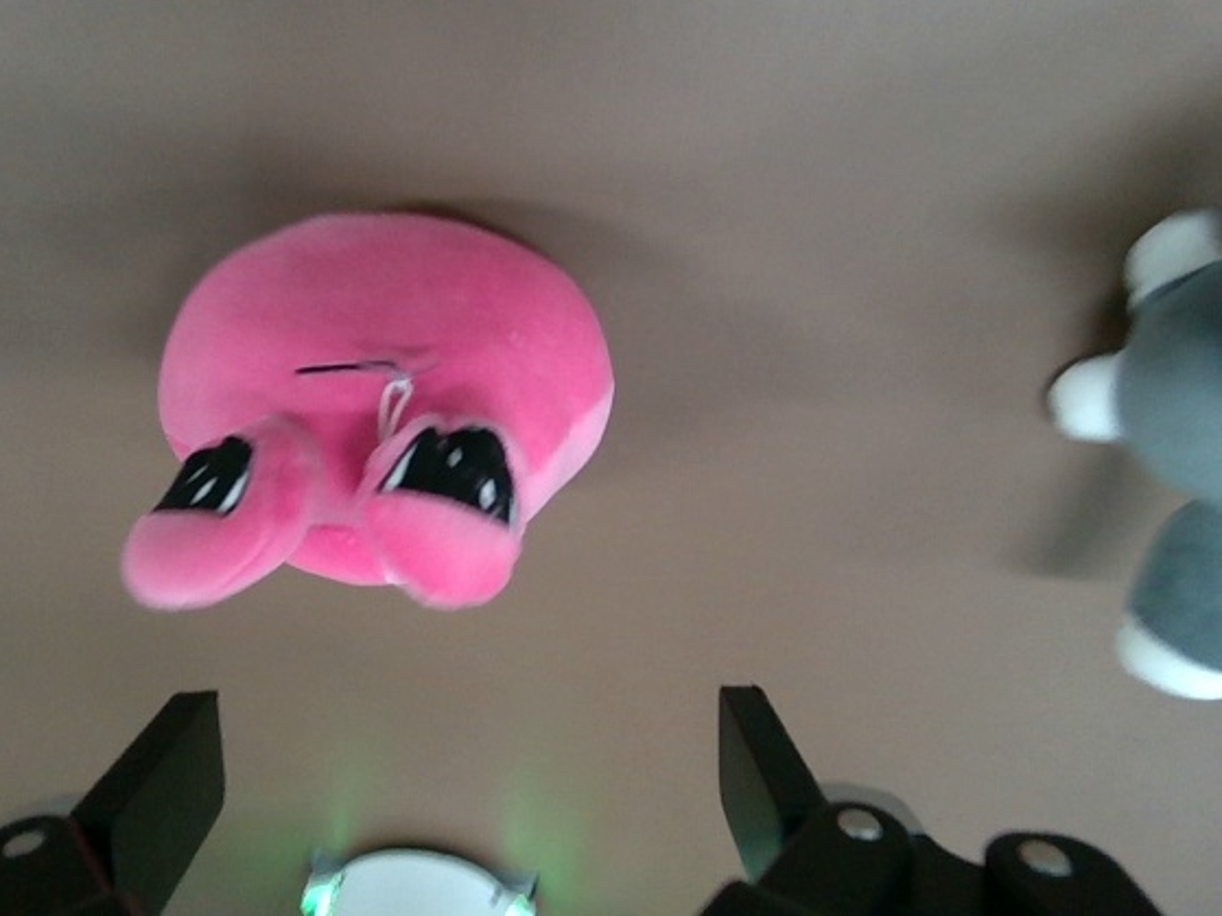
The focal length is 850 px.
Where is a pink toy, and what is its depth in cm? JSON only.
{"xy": [388, 381], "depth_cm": 27.7}
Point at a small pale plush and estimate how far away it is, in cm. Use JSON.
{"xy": [1146, 396], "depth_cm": 35.8}
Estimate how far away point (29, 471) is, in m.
0.481
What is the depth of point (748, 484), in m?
0.455
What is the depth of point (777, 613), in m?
0.504
